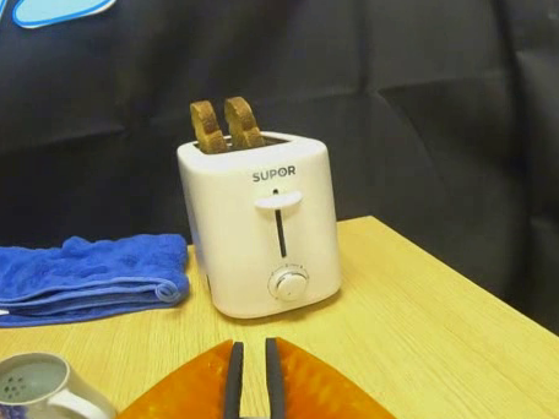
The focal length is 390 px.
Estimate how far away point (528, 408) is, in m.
0.15
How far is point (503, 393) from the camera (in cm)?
17.1
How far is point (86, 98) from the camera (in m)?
0.48
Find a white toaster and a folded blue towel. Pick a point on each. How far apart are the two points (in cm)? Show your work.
White toaster: at (260, 222), depth ≈ 30.8 cm
Folded blue towel: at (64, 277), depth ≈ 38.0 cm
Gap in the image plane ≈ 22.6 cm
Depth gap = 38.0 - 30.8 = 7.2 cm
Total distance = √(gap in the image plane² + depth gap²) = √(22.6² + 7.2²) = 23.7 cm
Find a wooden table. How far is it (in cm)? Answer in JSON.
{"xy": [468, 375], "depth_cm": 19.9}
